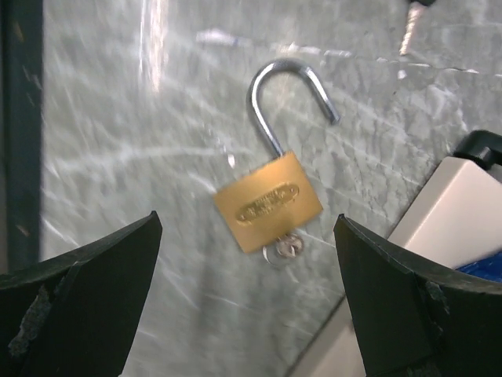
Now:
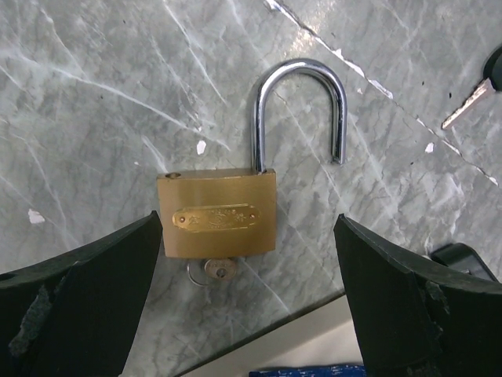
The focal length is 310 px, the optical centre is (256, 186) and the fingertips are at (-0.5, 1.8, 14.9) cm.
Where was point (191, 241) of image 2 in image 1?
[257, 231]
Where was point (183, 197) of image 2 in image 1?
[235, 200]
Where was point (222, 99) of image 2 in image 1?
[229, 119]
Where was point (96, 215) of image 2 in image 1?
[182, 249]
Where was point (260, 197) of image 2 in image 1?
[290, 173]
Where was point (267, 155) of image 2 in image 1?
[280, 142]
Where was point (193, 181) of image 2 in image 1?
[237, 185]
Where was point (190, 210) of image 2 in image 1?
[244, 206]
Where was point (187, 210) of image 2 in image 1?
[242, 207]
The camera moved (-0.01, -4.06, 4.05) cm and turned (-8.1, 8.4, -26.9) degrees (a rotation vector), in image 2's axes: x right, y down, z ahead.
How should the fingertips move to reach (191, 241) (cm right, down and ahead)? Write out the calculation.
In image 1: (257, 231)
Lens distortion: small
With the camera's turn undone = (257, 231) rotated by (8.1, -8.4, 26.9) degrees = (203, 174)
Parallax in y = 174 - 241 = -67 px
Pixels from centre = 174 - 186 = -12 px
Depth = (focal length * move down - pixels from centre * move ahead) / parallax = (310 * (-4.06) - (-12) * 4.05) / (-67) = (-1258.6 - (-48.6)) / (-67) = -1210 / (-67) = 18.1 cm
Right of the camera = (x - centre x) * depth / focal length = (191 - 256) * 18.1 / 310 = -3.8 cm
Down from the camera = (y - centre y) * depth / focal length = (241 - 186) * 18.1 / 310 = 3.2 cm
From the fingertips = (right, down, depth) - fingertips = (-3.8, 3.2, 18.1) - (-0.5, 1.8, 14.9) = (-3.3, 1.4, 3.2) cm
Between the fingers? no
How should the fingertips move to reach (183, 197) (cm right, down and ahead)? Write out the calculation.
In image 1: (235, 200)
Lens distortion: small
With the camera's turn undone = (235, 200) rotated by (8.1, -8.4, 26.9) degrees = (196, 135)
Parallax in y = 135 - 197 = -62 px
Pixels from centre = 135 - 186 = -51 px
Depth = (focal length * move down - pixels from centre * move ahead) / parallax = (310 * (-4.06) - (-51) * 4.05) / (-62) = (-1258.6 - (-206.55)) / (-62) = -1052.05 / (-62) = 17.0 cm
Right of the camera = (x - centre x) * depth / focal length = (183 - 256) * 17.0 / 310 = -4.0 cm
Down from the camera = (y - centre y) * depth / focal length = (197 - 186) * 17.0 / 310 = 0.6 cm
From the fingertips = (right, down, depth) - fingertips = (-4.0, 0.6, 17.0) - (-0.5, 1.8, 14.9) = (-3.5, -1.2, 2.1) cm
Between the fingers? no
